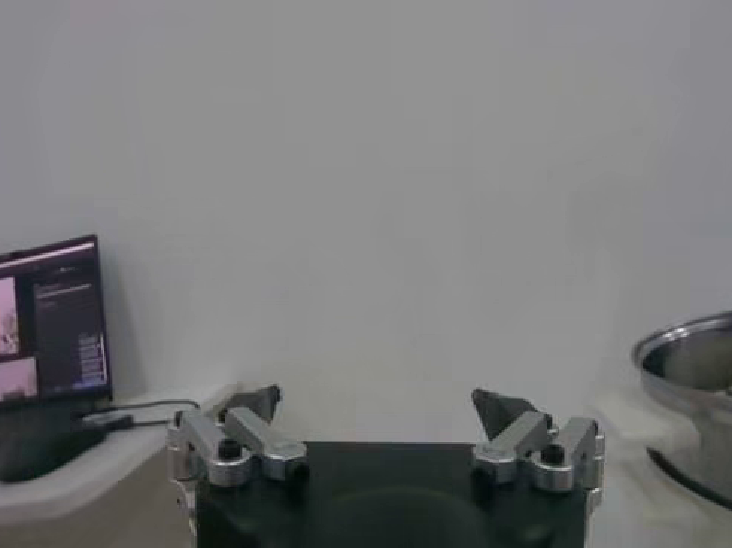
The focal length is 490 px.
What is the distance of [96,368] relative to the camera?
708 millimetres

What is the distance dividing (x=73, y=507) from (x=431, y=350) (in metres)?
0.448

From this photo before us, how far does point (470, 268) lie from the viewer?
670 mm

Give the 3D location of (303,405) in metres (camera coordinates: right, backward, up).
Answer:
(-0.092, -0.715, -0.193)

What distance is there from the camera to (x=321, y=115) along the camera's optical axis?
0.689 metres

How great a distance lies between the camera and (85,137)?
0.745 metres

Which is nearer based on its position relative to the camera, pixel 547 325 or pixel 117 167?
pixel 547 325

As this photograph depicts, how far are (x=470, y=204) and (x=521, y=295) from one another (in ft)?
0.459

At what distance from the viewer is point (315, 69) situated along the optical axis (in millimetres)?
687

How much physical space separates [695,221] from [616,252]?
9.9 centimetres

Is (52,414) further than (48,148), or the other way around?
(48,148)

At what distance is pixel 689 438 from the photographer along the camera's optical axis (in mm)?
323

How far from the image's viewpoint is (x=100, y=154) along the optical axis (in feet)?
2.435

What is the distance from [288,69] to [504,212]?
1.189 ft

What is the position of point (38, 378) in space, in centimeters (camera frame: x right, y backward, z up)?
(-48.9, -71.7, -15.7)

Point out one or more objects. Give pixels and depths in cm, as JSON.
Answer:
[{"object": "steamer", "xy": [726, 399], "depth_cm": 30.1}, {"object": "laptop", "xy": [8, 328], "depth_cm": 73.4}]

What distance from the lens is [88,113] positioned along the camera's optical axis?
742mm
